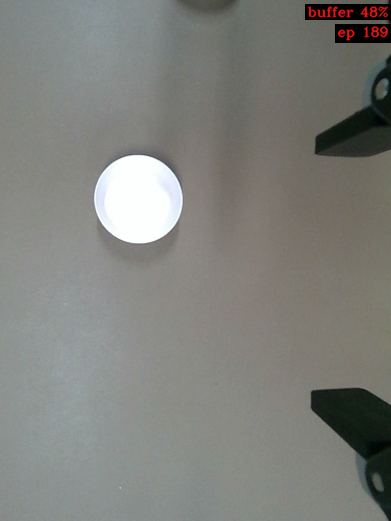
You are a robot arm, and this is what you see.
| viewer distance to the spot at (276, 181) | 609 millimetres |
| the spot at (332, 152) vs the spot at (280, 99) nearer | the spot at (332, 152) |
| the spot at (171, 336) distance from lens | 593 millimetres |
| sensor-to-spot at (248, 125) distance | 596 millimetres |
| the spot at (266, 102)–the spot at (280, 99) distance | 24 millimetres |
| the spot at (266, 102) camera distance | 599 millimetres |
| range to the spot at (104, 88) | 554 millimetres |
